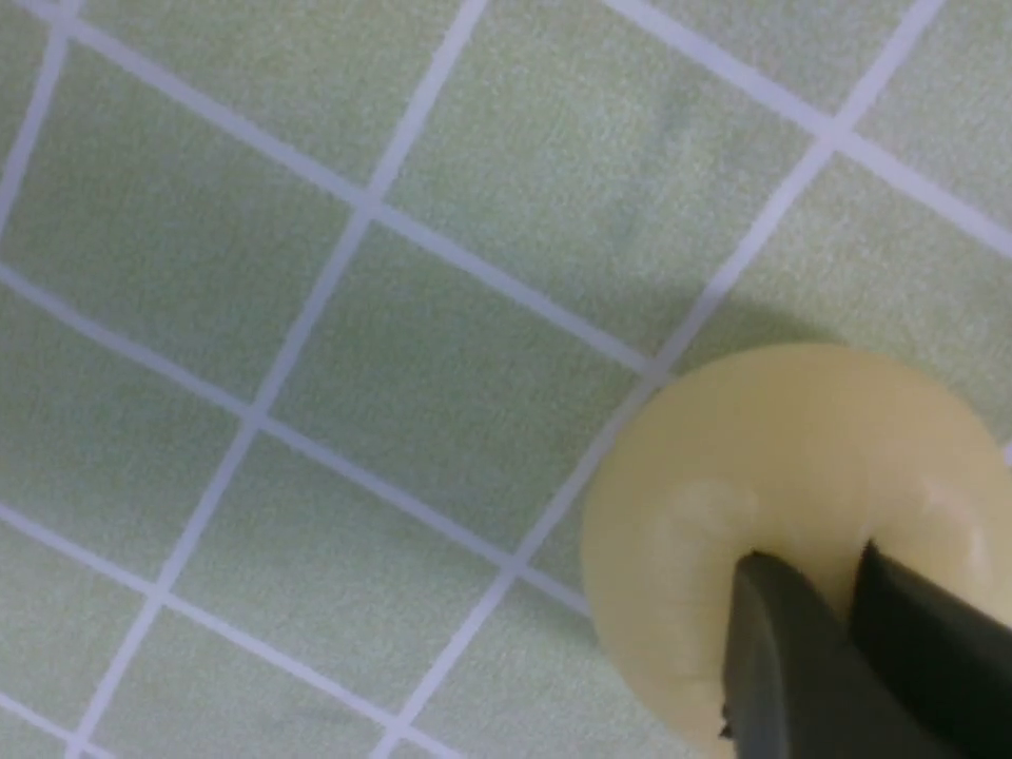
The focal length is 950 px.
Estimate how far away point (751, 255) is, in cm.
13.4
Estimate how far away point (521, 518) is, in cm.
15.2
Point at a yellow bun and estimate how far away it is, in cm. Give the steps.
Location: (804, 451)
Edge pixels: (593, 619), (989, 434)
Size in the image = √((989 − 593)² + (619 − 434)²) = 437 px
Actual size ≈ 5.4 cm
Depth = focal length × actual size / size in the image = 950 × 5.4 / 437 = 11.7 cm
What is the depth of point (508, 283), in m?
0.140
